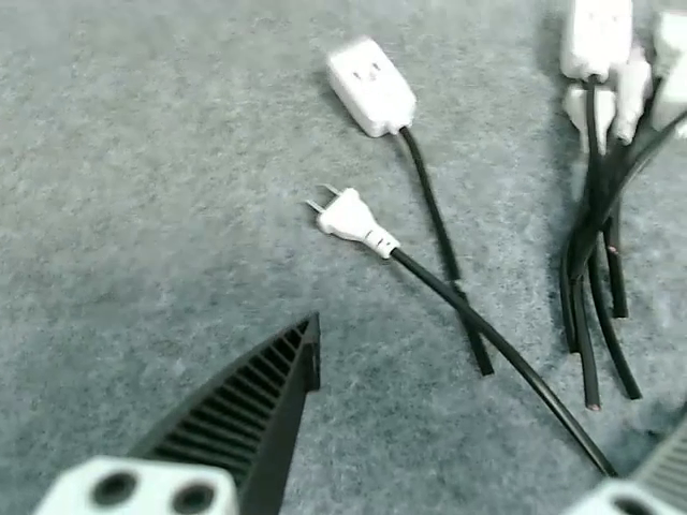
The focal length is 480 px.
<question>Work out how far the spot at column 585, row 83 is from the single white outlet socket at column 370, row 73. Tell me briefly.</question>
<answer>Looks like 111 millimeters.</answer>
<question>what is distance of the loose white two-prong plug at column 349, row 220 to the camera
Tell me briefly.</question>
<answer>Depth: 231 millimeters.</answer>
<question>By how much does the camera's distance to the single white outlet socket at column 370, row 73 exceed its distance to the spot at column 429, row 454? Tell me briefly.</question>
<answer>About 57 millimeters further away.</answer>
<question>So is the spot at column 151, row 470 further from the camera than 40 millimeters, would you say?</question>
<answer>Yes.</answer>
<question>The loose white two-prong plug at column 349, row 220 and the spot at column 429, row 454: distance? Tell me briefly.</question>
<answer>Around 108 millimeters, point to point.</answer>
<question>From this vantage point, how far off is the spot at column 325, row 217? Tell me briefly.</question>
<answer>Its depth is about 233 millimeters.</answer>
